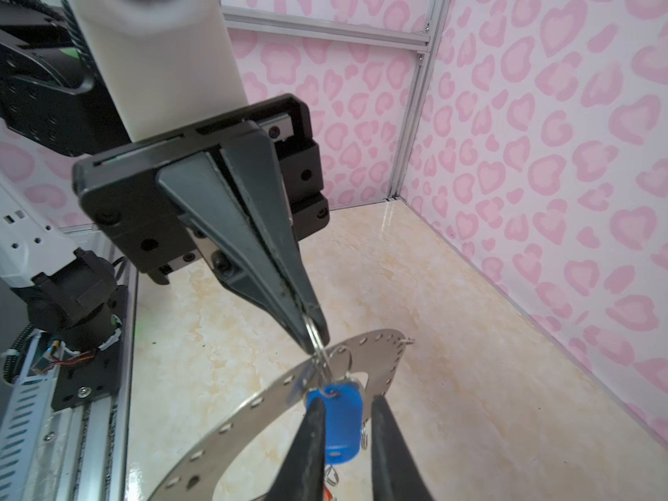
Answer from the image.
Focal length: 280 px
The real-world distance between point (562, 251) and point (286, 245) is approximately 62.8 cm.
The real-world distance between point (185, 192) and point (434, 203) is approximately 79.8 cm.
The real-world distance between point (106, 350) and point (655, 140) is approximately 87.1 cm.
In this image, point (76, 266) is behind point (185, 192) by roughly 27.0 cm.
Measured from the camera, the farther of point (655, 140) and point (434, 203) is point (434, 203).
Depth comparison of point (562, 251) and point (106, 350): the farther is point (562, 251).
